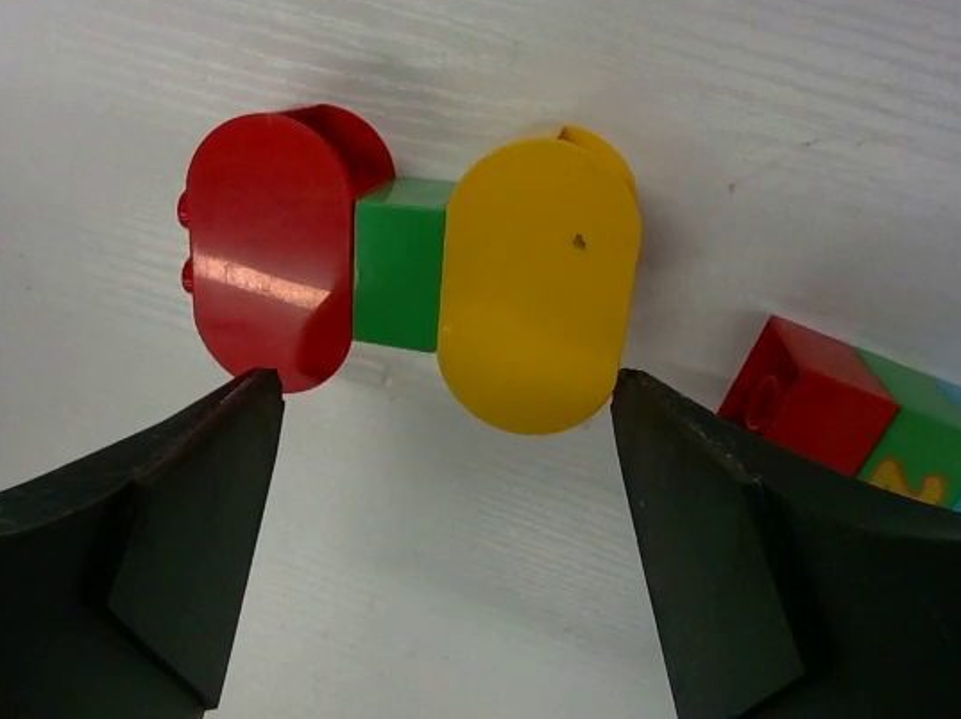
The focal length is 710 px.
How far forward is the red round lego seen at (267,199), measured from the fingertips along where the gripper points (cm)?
2.7 centimetres
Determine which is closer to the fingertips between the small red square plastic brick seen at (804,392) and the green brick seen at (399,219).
the green brick
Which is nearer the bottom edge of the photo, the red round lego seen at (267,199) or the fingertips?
the fingertips
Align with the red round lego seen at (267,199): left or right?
left
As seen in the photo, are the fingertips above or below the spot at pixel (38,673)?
above
